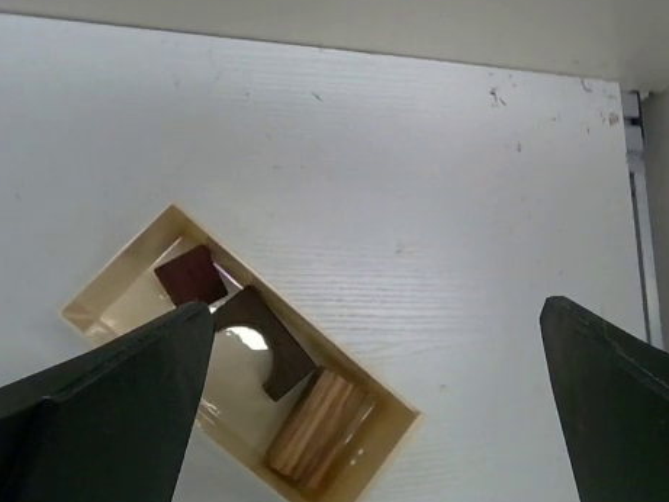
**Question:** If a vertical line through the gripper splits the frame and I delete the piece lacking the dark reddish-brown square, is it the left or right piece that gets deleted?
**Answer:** Right.

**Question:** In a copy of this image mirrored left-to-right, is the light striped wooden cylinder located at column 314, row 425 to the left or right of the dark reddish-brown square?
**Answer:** Left.

